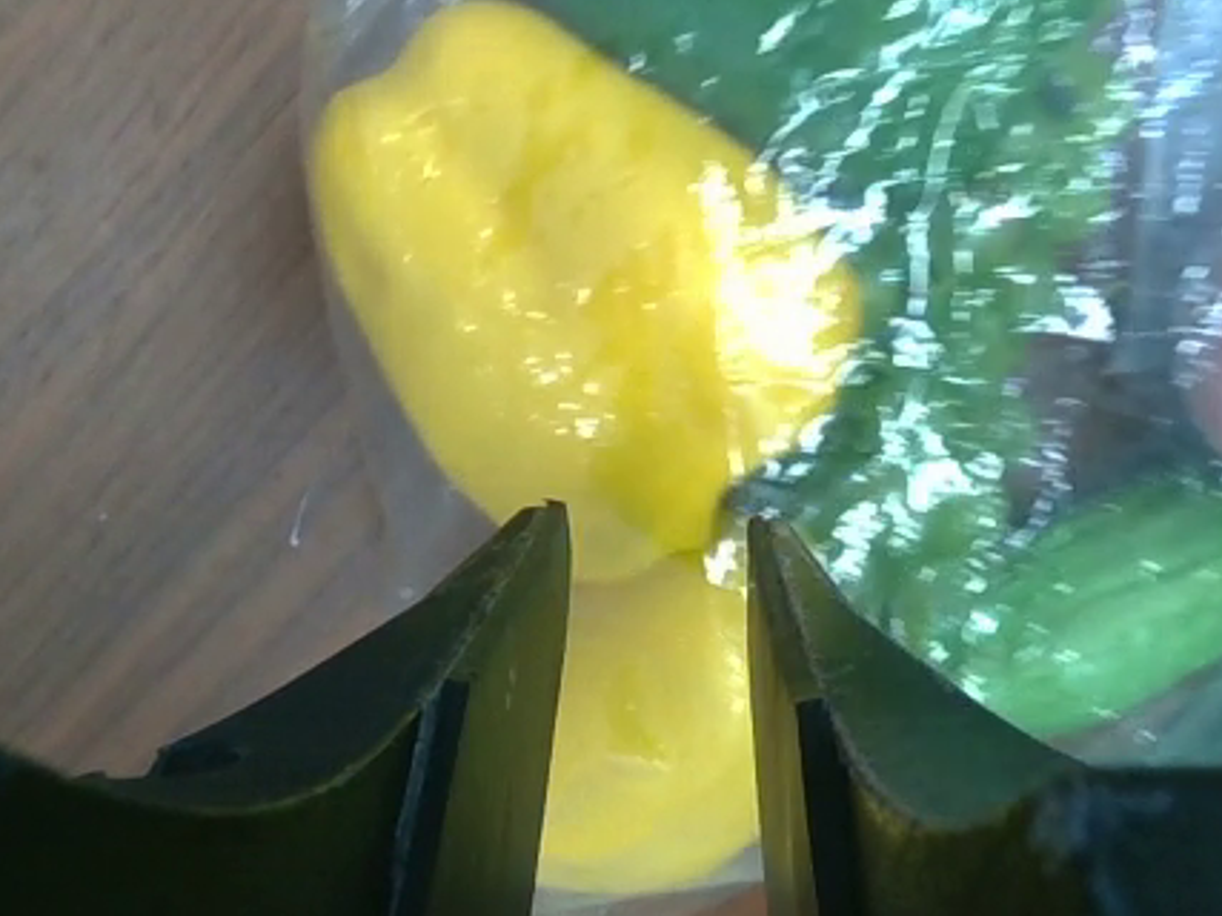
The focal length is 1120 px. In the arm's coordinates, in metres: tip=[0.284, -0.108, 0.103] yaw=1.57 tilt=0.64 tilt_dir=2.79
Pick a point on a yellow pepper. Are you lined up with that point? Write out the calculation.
Yellow pepper: at (605, 316)
Going straight down, the gripper lands at: (624, 479)
Offset right in the picture ~ -0.002 m
Offset up in the picture ~ 0.025 m
Picture right, in the arm's axes = (cos(yaw), sin(yaw)) = (cos(1.57), sin(1.57)) = (0.001, 1.000)
Picture up, in the arm's axes = (-sin(yaw), cos(yaw)) = (-1.000, 0.001)
Move = offset right * picture right + offset up * picture up = -0.002 * (0.001, 1.000) + 0.025 * (-1.000, 0.001) = (-0.025, -0.002) m
Target = tip + move = (0.284, -0.108) + (-0.025, -0.002) = (0.259, -0.110) m
Length of the move = sqrt((-0.025)**2 + (-0.002)**2) = 0.025 m
Lined up (within 0.02 m)? 0.025 >= 0.02, so no
